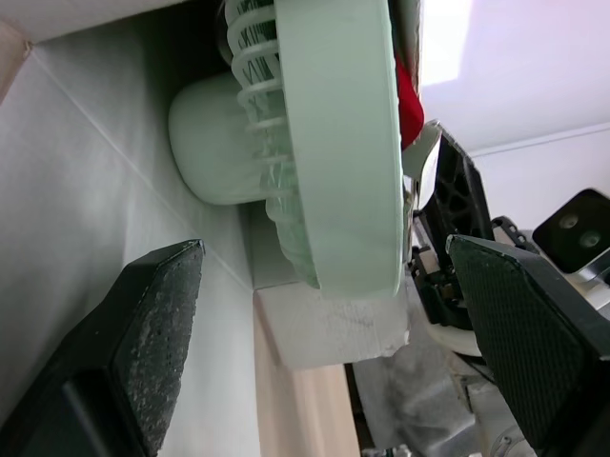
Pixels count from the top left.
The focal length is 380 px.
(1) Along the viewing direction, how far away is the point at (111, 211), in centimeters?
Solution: approx. 9.6 centimeters
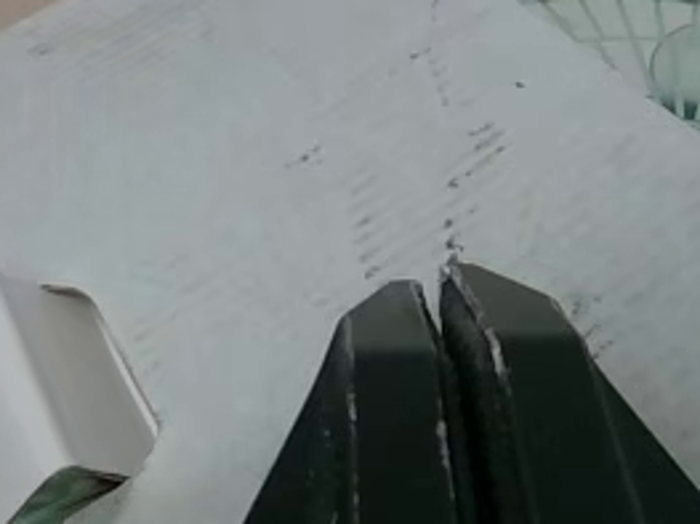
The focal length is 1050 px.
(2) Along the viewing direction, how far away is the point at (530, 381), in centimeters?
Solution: approx. 7.4 centimeters
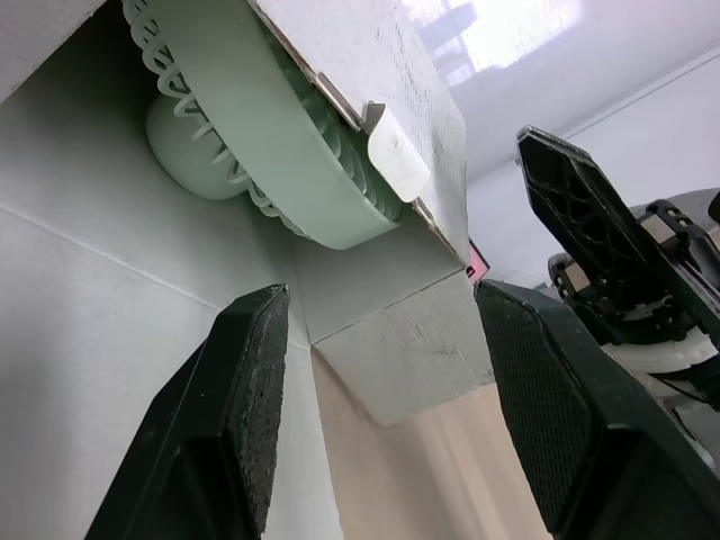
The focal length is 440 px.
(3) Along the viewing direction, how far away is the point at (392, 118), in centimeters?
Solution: approx. 12.7 centimeters
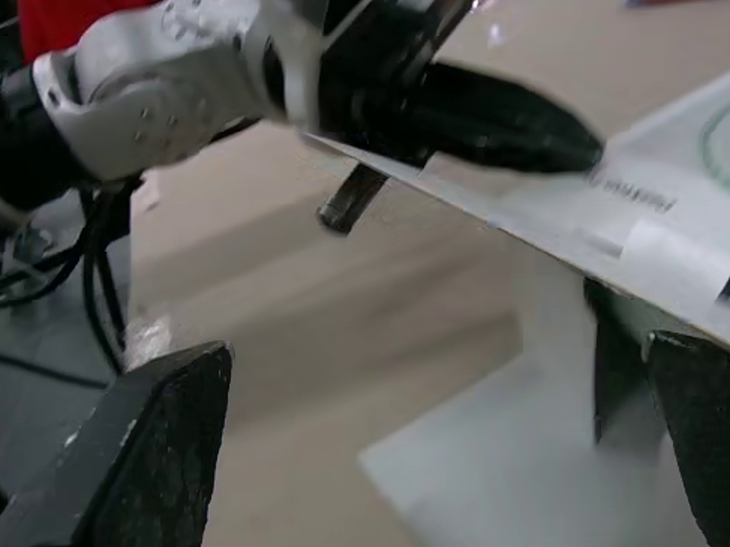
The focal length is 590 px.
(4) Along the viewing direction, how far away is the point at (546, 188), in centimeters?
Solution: approx. 20.2 centimeters
